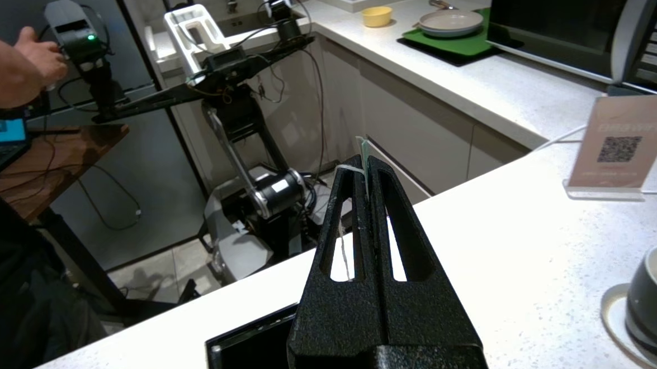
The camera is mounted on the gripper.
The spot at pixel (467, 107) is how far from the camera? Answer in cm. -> 83.5cm
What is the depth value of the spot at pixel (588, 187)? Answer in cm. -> 53.9cm
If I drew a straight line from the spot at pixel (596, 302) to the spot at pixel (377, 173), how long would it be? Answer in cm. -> 44.2cm
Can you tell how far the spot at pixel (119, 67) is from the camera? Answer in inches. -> 52.4in
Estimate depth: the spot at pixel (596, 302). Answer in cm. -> 41.1cm
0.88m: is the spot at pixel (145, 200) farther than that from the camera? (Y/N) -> Y
